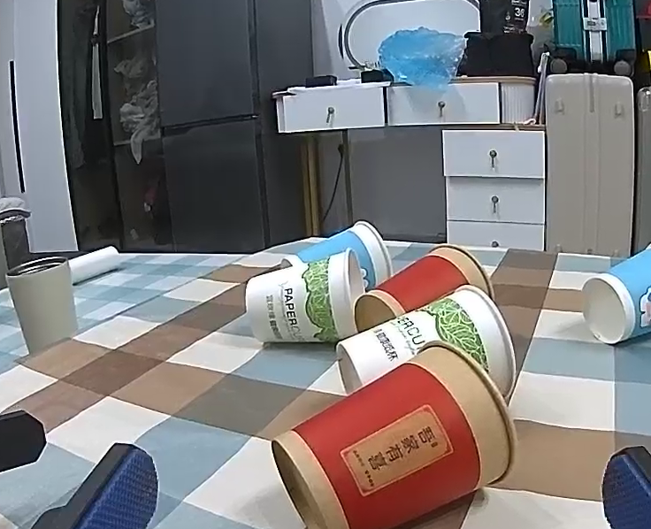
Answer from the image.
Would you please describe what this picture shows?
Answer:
Several paper cups lie on their sides on a checked tablecloth, with a white desk, a dark fridge and suitcases in the background.
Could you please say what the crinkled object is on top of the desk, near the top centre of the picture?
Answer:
A blue plastic bag
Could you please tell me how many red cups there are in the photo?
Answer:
Two red cups
Give me the range from the camera to the blue-and-white cup at (647,303).
Answer:
36 centimetres
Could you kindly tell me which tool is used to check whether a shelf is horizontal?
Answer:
A spirit level
